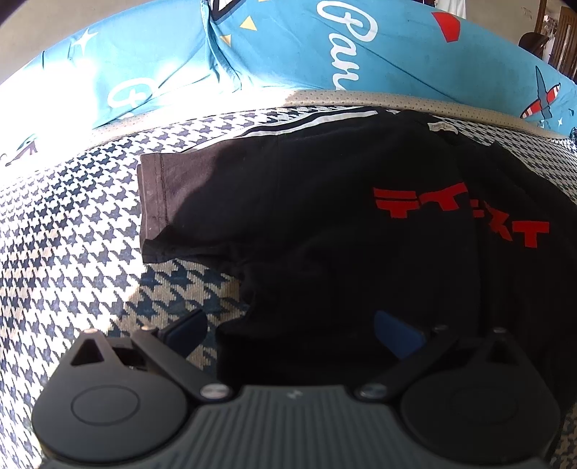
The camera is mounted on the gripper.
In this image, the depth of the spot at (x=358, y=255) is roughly 17.2 cm.
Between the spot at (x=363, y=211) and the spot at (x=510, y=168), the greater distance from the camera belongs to the spot at (x=510, y=168).
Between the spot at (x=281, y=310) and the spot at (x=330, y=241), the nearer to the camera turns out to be the spot at (x=281, y=310).
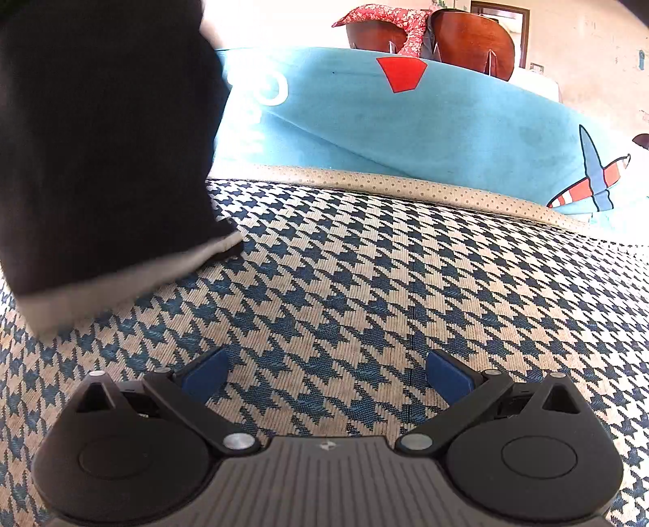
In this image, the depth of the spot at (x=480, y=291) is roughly 18.9 cm.
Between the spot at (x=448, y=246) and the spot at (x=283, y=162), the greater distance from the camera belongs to the spot at (x=283, y=162).
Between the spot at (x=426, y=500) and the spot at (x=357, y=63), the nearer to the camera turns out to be the spot at (x=426, y=500).
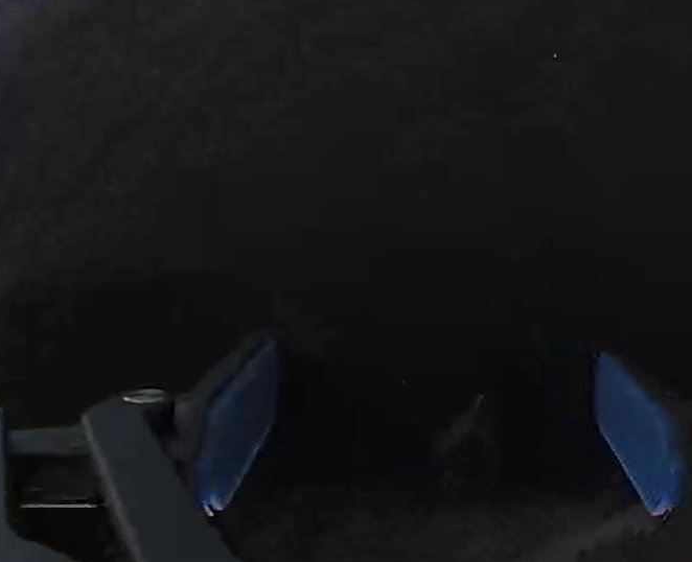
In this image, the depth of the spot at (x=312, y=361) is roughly 16.5 cm.
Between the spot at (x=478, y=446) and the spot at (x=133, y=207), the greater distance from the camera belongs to the spot at (x=133, y=207).
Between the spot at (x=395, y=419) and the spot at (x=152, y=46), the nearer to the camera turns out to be the spot at (x=395, y=419).
